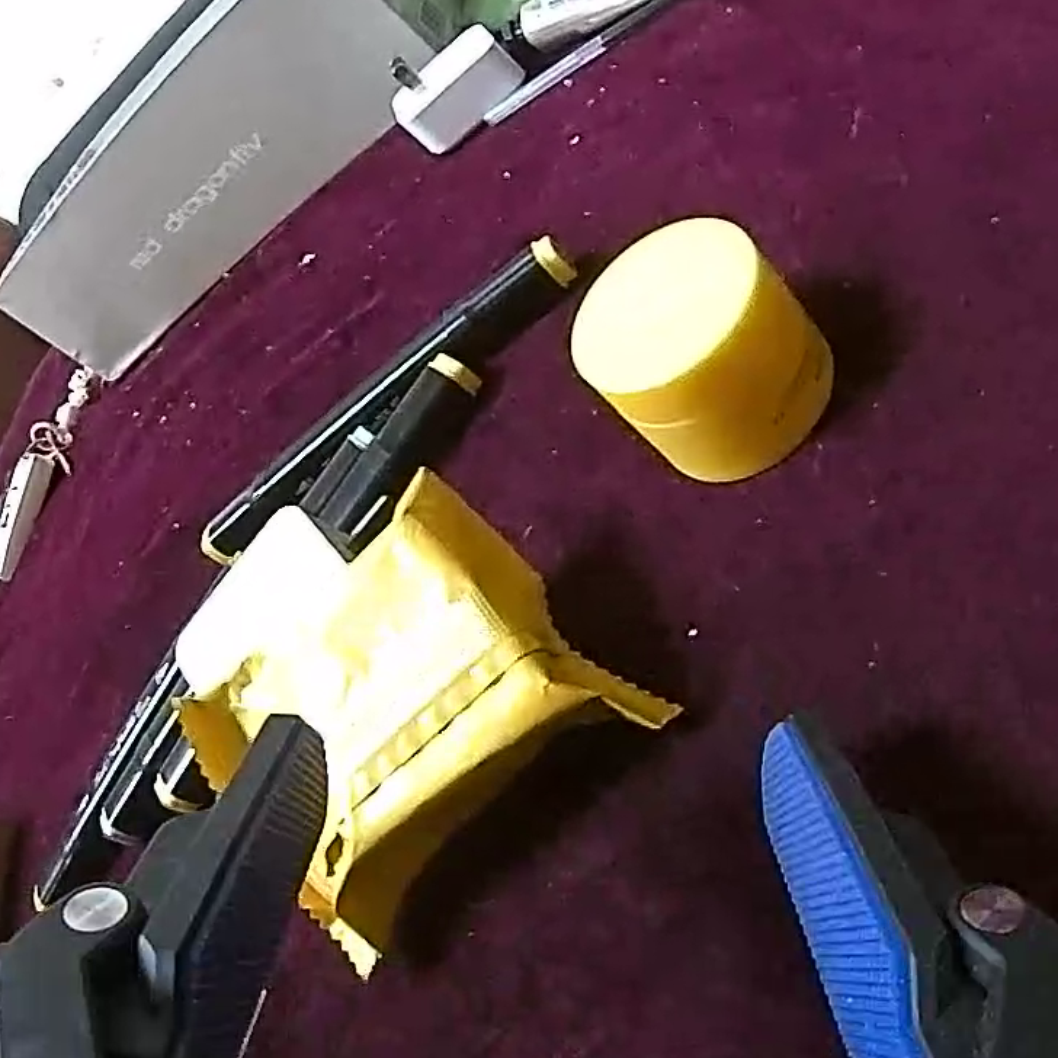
**Question:** 1 inch wide hole, the jar located at [709, 349] pass or not
**Answer:** no

**Question:** How distant is the jar located at [709, 349] from the yellow pouch located at [412, 661]?
**Answer:** I'd say 2.7 inches.

**Question:** the depth at the yellow pouch located at [412, 661]?
**Answer:** The yellow pouch located at [412, 661] sits about 5.6 inches away.

